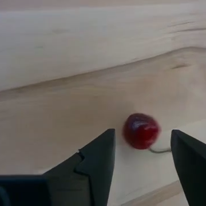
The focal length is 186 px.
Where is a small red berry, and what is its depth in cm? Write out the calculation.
Position in the image: (142, 131)
Edge pixels: (124, 123), (156, 138)
Apparent span = √((156 - 124)² + (138 - 123)²) = 35 px
Actual span ≈ 2.2 cm
Distance = focal length · actual span / apparent span = 186 · 2.2 / 35 = 11.7 cm
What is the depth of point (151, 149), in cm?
13.6
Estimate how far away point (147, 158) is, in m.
0.136
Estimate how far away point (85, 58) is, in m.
0.110
